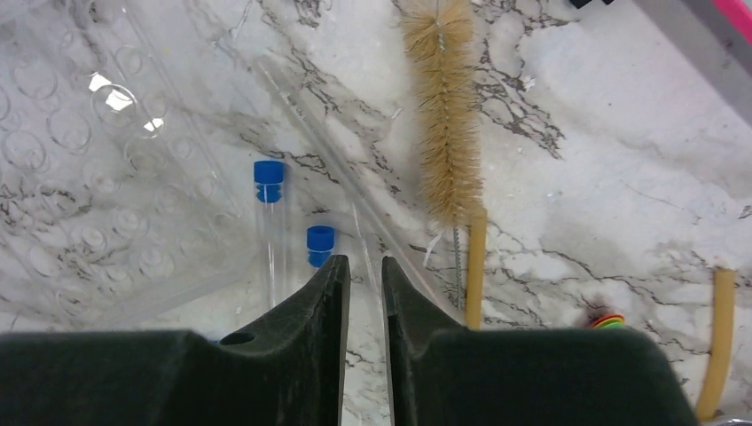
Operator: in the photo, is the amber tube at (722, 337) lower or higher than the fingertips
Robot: In the photo, the amber tube at (722, 337) appears lower than the fingertips.
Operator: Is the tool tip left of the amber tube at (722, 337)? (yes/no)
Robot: Yes.
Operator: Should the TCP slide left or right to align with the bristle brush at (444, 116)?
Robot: For the bristle brush at (444, 116), it's right.
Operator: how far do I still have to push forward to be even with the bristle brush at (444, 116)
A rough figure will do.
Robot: 0.06 m along the approach axis.
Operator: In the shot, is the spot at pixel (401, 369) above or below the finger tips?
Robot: In the shot, the spot at pixel (401, 369) is below the finger tips.
